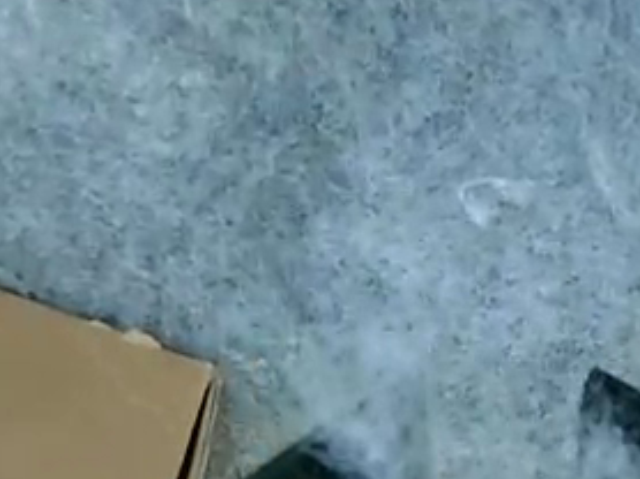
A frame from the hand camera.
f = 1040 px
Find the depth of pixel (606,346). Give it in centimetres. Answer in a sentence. I'd say 15.6 cm.
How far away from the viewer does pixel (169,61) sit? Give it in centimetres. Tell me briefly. Estimated at 14.0 cm.
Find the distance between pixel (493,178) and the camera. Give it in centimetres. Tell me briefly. About 14.3 cm.
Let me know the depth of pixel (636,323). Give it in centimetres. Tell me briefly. Roughly 15.3 cm.
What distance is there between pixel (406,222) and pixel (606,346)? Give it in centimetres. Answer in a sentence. I'd say 3.8 cm.
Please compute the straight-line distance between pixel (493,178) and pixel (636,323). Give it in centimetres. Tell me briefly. 3.3 cm or so.
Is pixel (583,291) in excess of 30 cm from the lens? No
